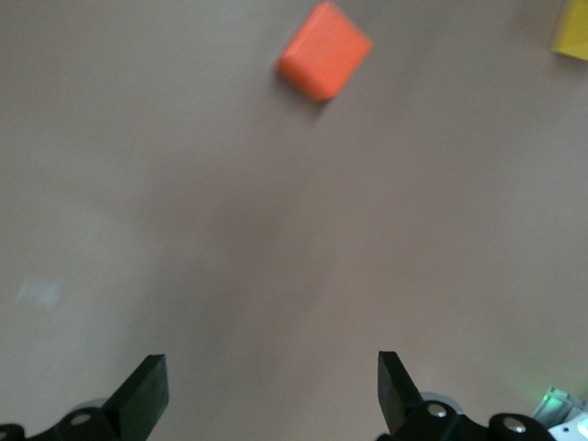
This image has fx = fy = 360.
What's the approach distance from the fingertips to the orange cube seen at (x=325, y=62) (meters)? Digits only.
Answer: 0.124
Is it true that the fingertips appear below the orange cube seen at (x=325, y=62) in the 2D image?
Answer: yes
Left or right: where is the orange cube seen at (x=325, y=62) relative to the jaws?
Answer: right
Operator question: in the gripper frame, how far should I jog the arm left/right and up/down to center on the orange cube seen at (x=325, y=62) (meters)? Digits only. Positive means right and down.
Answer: [0.032, -0.176]
